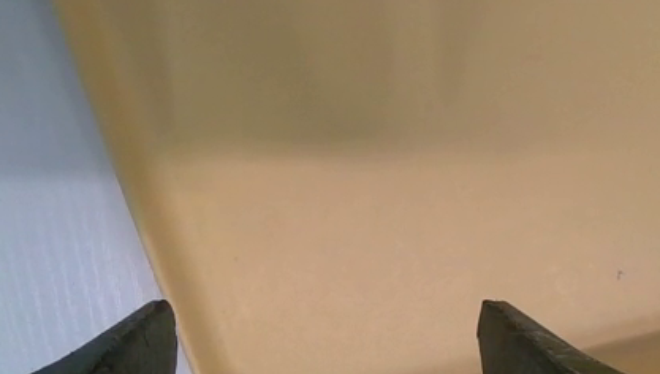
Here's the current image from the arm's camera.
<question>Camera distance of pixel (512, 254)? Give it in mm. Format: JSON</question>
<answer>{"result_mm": 195}</answer>
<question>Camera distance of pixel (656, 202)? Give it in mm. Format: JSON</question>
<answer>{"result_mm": 192}</answer>
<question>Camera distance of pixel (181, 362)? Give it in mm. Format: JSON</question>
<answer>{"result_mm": 200}</answer>
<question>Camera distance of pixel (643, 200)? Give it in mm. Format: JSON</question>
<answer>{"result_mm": 192}</answer>
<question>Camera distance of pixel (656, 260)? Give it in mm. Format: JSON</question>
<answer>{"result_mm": 200}</answer>
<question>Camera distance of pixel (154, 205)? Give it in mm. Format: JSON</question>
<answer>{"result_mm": 182}</answer>
